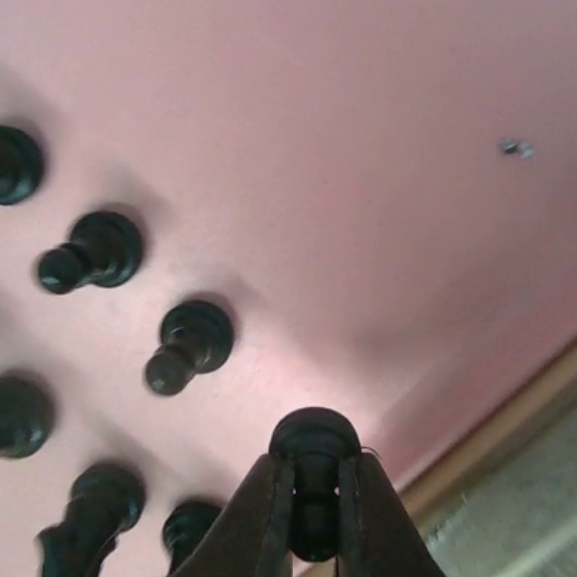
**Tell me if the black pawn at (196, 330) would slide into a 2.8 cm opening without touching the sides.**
Yes

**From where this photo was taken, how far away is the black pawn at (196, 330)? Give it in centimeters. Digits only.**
11.4

